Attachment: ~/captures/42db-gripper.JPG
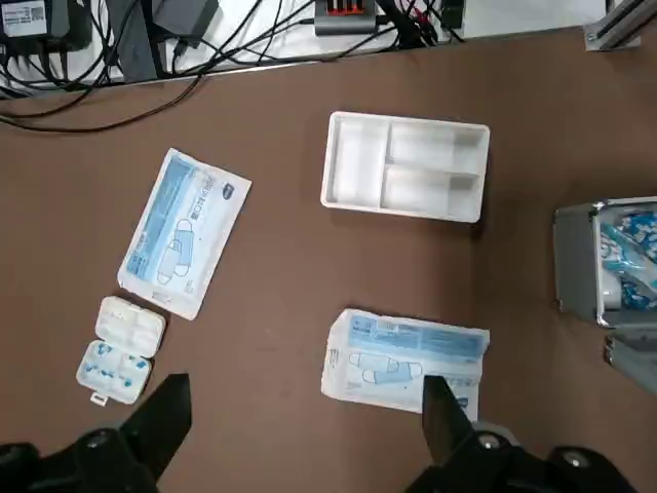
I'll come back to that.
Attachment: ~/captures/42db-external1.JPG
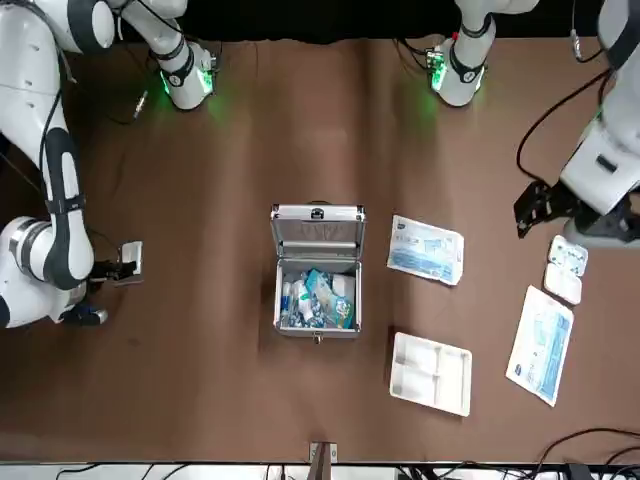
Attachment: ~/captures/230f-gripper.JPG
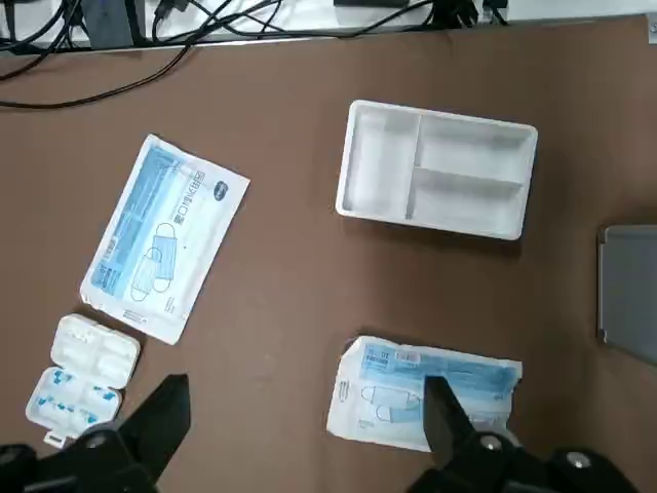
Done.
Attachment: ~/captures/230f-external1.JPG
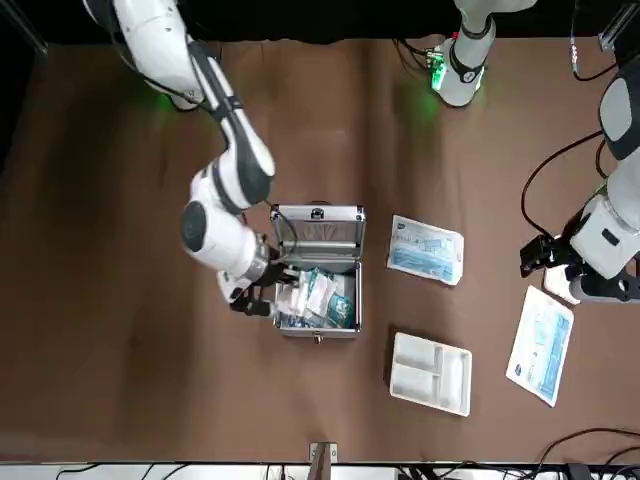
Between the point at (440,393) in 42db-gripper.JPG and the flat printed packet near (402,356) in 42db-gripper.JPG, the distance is 50.8 centimeters.
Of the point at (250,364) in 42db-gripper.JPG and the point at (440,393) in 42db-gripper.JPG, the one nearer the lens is the point at (440,393) in 42db-gripper.JPG.
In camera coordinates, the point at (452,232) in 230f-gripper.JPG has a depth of 53.1 centimeters.
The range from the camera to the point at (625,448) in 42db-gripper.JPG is 59.8 centimeters.
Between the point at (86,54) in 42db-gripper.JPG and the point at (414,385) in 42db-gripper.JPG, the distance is 76.7 centimeters.
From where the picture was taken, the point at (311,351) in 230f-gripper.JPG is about 53.9 centimeters away.
